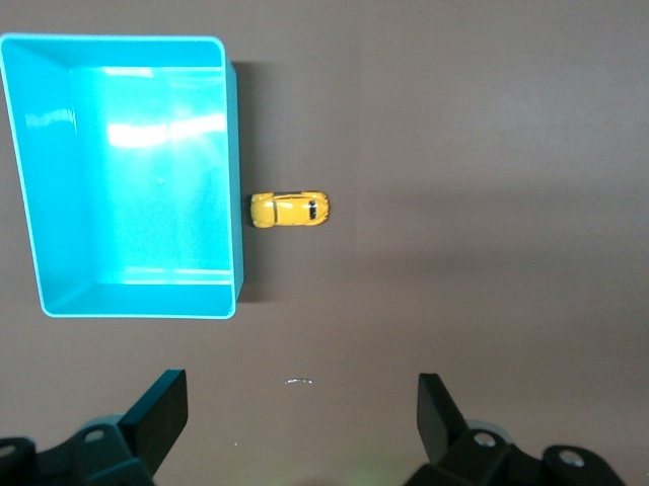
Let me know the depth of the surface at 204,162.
54.3 cm
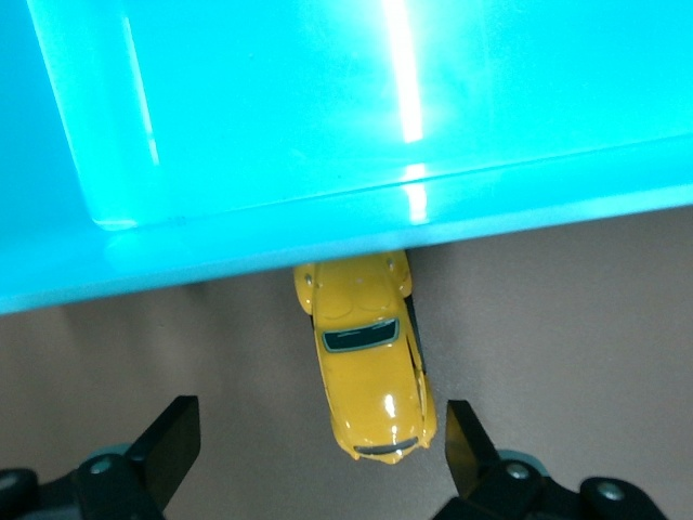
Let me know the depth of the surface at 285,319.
19.8 cm
